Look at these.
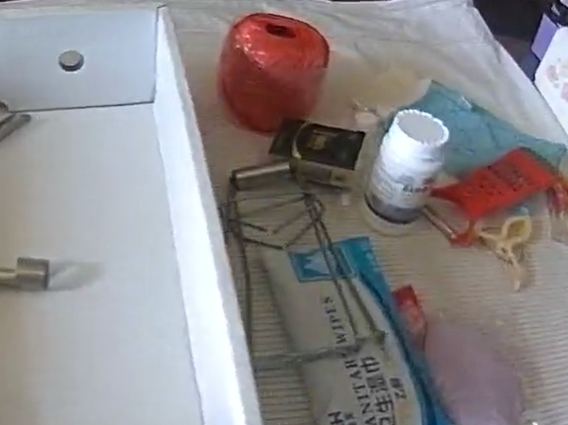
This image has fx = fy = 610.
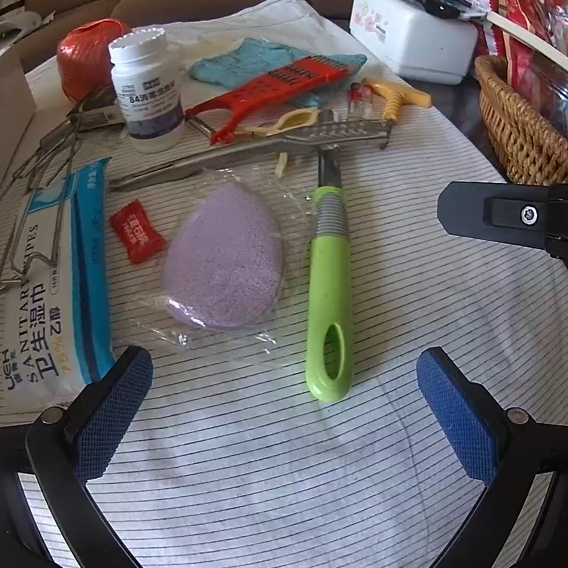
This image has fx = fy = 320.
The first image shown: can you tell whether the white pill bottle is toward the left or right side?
Right
